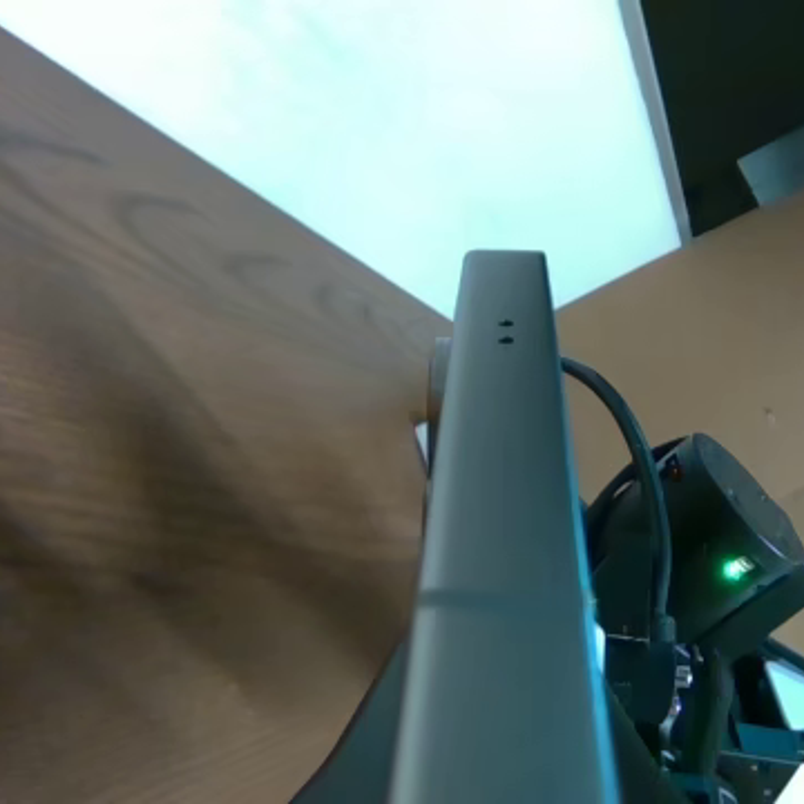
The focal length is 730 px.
**Compute the lateral displacement of the small green light seen at (738, 568) from the center of the fingertips.**
7.2 centimetres to the right

**The small green light seen at (738, 568) — how far ahead of the fingertips along the approach axis?**
11.4 centimetres

